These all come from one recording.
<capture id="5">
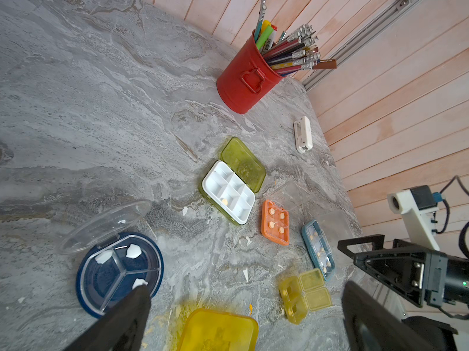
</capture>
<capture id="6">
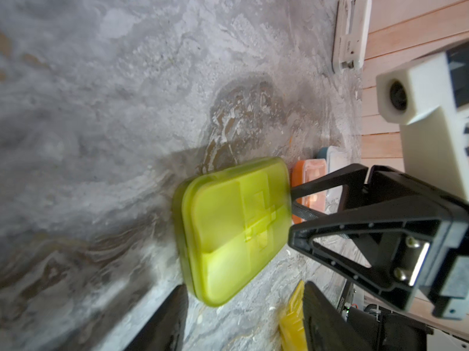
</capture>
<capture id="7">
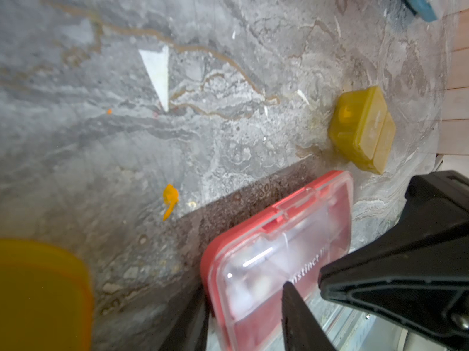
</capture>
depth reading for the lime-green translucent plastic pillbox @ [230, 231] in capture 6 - 11 centimeters
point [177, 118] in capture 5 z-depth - 32 centimeters
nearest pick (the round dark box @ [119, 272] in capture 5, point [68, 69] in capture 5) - The round dark box @ [119, 272] in capture 5
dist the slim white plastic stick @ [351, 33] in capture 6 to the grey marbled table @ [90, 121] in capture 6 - 33 centimeters
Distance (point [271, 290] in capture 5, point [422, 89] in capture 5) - 73 centimeters
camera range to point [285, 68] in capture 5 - 33 centimeters
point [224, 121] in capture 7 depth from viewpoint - 9 centimeters
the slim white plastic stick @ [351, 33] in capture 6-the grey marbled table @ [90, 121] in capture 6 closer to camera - The grey marbled table
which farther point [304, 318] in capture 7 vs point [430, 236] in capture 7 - Point [430, 236] in capture 7
